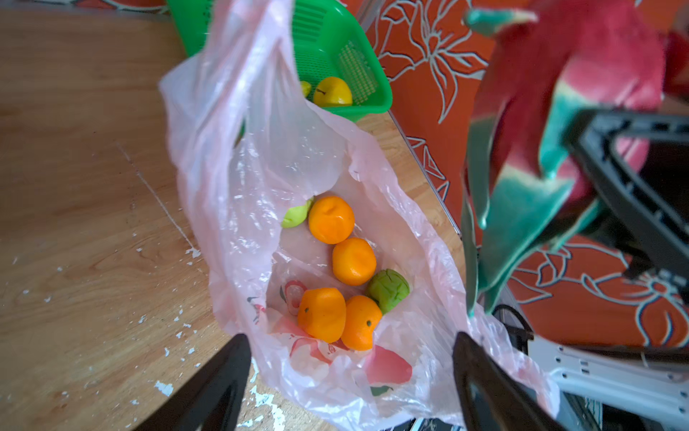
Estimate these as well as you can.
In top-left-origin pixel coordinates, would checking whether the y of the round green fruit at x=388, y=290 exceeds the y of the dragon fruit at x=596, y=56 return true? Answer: Yes
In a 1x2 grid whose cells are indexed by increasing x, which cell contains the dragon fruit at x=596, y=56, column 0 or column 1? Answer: Column 1
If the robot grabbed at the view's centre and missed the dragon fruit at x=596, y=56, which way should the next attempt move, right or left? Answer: Right
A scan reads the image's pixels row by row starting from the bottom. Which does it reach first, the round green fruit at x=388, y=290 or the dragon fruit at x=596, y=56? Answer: The round green fruit
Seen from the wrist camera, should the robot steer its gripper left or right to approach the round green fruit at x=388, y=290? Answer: Right
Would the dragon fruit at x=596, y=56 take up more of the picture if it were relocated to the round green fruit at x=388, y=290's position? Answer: No
